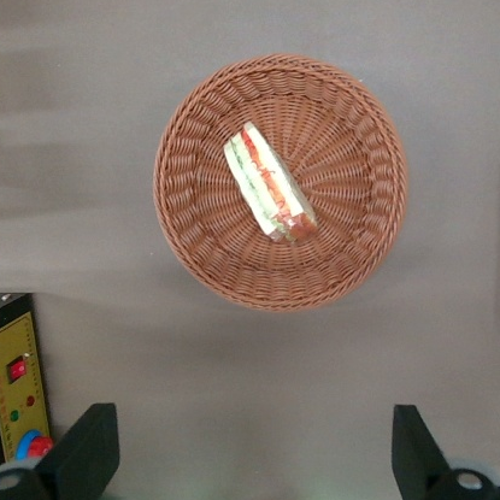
**Question:** Measure how far the basket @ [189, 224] is from the gripper's fingertips. Report lengths in meters. No need to be exact. Use a full sentence.
**Answer:** Distance from the claw tips to the basket is estimated at 0.44 metres.

**Question:** In a straight line, how far is the sandwich from the fingertips (meters)? No need to be exact. Use a full sentence.
**Answer:** The sandwich is located 0.35 metres from the end effector's fingertips.

